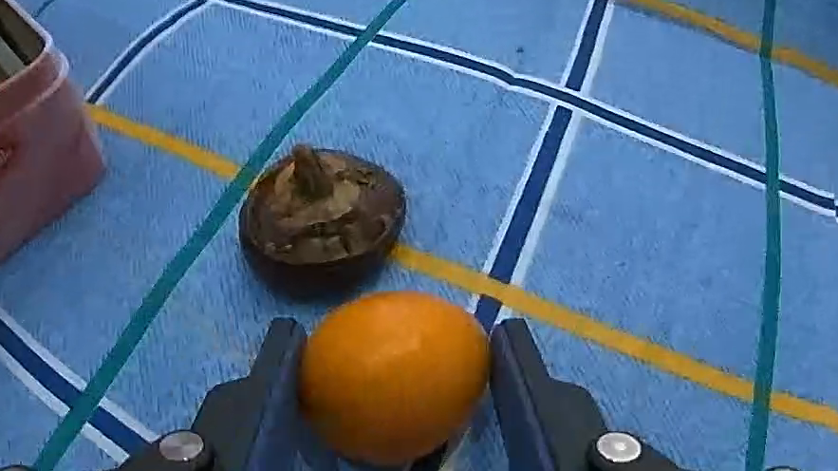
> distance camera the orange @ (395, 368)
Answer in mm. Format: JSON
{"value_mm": 102}
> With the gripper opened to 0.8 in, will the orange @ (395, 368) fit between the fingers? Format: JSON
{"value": false}
